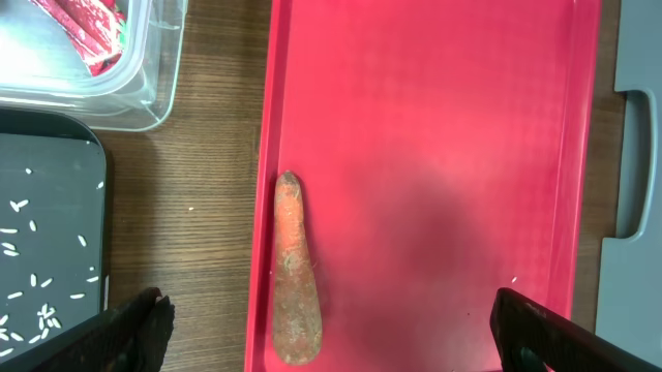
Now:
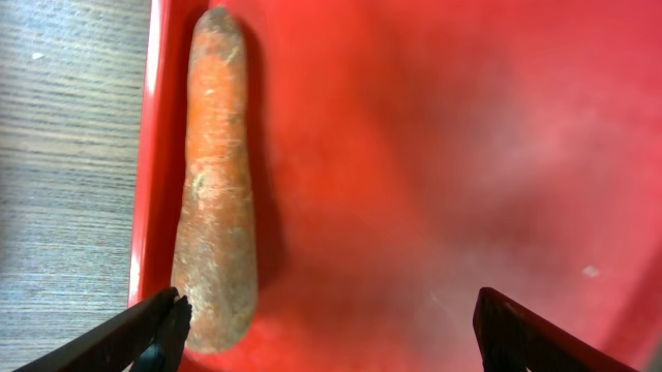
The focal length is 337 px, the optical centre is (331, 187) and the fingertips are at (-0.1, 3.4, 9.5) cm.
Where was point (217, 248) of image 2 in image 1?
[302, 295]
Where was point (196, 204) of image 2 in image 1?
[287, 273]
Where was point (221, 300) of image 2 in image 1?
[308, 325]
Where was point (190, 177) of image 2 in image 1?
[282, 259]
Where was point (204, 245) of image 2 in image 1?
[295, 295]
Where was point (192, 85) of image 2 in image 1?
[279, 211]
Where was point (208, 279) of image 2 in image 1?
[300, 314]
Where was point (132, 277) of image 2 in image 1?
[249, 326]
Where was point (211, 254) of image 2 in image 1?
[300, 299]
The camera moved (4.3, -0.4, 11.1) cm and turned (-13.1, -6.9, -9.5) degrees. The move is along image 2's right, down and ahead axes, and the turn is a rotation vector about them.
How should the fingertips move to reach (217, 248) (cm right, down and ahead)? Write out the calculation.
In image 1: (302, 295)
Lens distortion: small
Corrected for the turn = (302, 295) rotated by (13.1, 6.9, 9.5) degrees = (333, 212)
Shift in x = 333 - 217 = 116 px
Pixels from centre = 333 - 331 = 2 px
Depth = (focal length · move right - pixels from centre · move ahead) / shift = (337 · 4.3 - 2 · 11.1) / 116 = (1449.1 - 22.2) / 116 = 1426.9 / 116 = 12.3 cm
Right of the camera = (x - centre x) · depth / focal length = (217 - 331) · 12.3 / 337 = -4.2 cm
Down from the camera = (y - centre y) · depth / focal length = (248 - 187) · 12.3 / 337 = 2.2 cm
From the fingertips = (right, down, depth) - fingertips = (-4.2, 2.2, 12.3) - (-0.1, 3.4, 9.5) = (-4.1, -1.2, 2.8) cm
Would closing now pinch that exact spot? no
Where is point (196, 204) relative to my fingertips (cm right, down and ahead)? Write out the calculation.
In image 1: (287, 273)
Lens distortion: small
Corrected for the turn = (287, 273) rotated by (13.1, 6.9, 9.5) degrees = (322, 189)
Shift in x = 322 - 196 = 126 px
Pixels from centre = 322 - 331 = -9 px
Depth = (focal length · move right - pixels from centre · move ahead) / shift = (337 · 4.3 - (-9) · 11.1) / 126 = (1449.1 - (-99.9)) / 126 = 1549 / 126 = 12.3 cm
Right of the camera = (x - centre x) · depth / focal length = (196 - 331) · 12.3 / 337 = -4.9 cm
Down from the camera = (y - centre y) · depth / focal length = (204 - 187) · 12.3 / 337 = 0.6 cm
From the fingertips = (right, down, depth) - fingertips = (-4.9, 0.6, 12.3) - (-0.1, 3.4, 9.5) = (-4.8, -2.8, 2.8) cm
Would closing now pinch that exact spot? no
